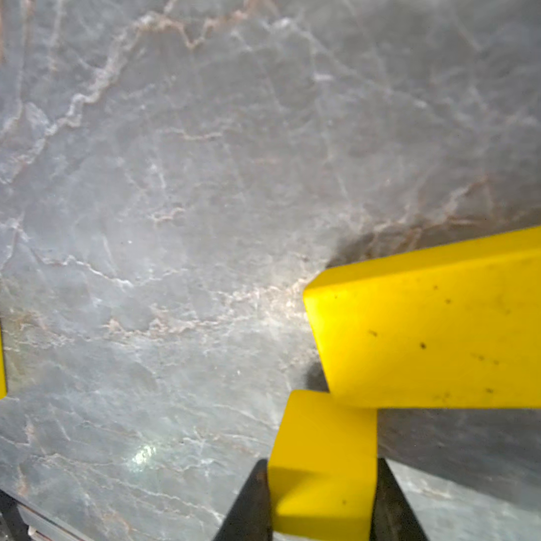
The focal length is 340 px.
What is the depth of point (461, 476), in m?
0.095
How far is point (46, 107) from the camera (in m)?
0.104
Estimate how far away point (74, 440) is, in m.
0.180
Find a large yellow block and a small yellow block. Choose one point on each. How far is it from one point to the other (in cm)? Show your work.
Large yellow block: pixel (482, 320), depth ≈ 6.3 cm
Small yellow block: pixel (325, 429), depth ≈ 8.7 cm
Difference across the image ≈ 4.1 cm
Depth difference = 8.7 - 6.3 = 2.4 cm
Distance = sqrt(difference across the image^2 + depth difference^2) = sqrt(4.1^2 + 2.4^2) = 4.8 cm
